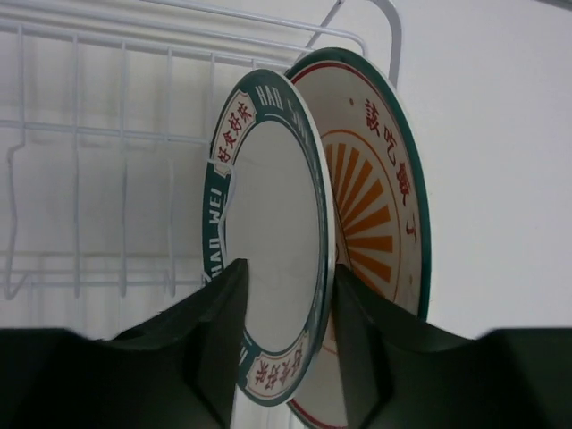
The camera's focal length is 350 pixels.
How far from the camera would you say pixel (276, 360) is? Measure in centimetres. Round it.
It's roughly 18 cm from the lens.
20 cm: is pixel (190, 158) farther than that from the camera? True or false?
True.
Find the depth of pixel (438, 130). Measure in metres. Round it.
0.33 m.
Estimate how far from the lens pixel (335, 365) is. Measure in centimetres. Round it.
I'd estimate 16 cm.
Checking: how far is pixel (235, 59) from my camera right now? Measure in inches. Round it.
The camera is 11 in from pixel (235, 59).
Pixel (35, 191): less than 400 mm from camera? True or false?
True.
